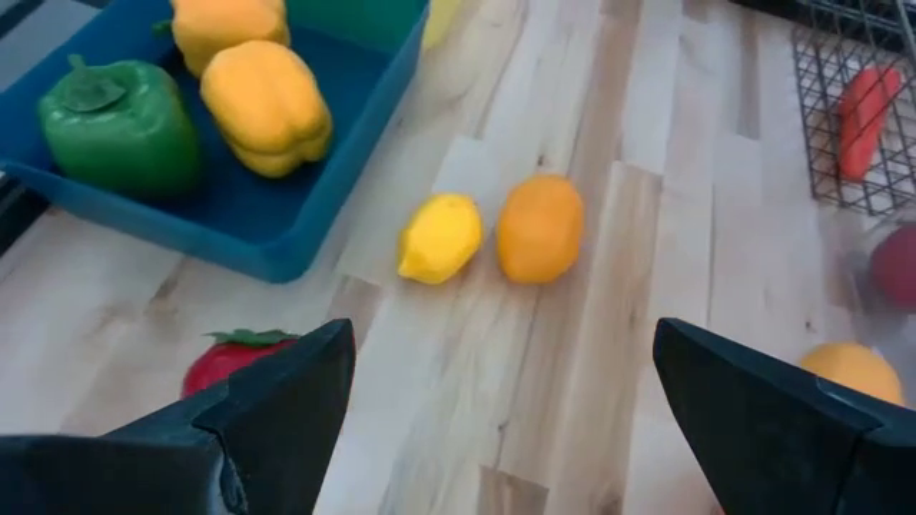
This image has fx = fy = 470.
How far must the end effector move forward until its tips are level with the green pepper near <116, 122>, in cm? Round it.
Approximately 16 centimeters.
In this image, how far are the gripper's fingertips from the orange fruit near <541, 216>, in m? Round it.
Distance is 0.19 meters.
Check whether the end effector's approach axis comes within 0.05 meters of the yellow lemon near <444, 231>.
yes
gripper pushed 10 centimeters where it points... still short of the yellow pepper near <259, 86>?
yes
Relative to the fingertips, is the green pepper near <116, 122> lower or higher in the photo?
The green pepper near <116, 122> is higher in the photo.
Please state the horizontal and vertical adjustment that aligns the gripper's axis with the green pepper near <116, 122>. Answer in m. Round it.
In the gripper frame, pointing the fingers straight at the green pepper near <116, 122> calls for a shift of 0.20 meters left and 0.04 meters up.
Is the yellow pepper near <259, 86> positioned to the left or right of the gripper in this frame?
Left!
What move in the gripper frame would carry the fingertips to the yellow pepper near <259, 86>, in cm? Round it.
In the end effector's own frame, reaching the yellow pepper near <259, 86> takes a move of 13 centimeters left, 6 centimeters up and 20 centimeters forward.
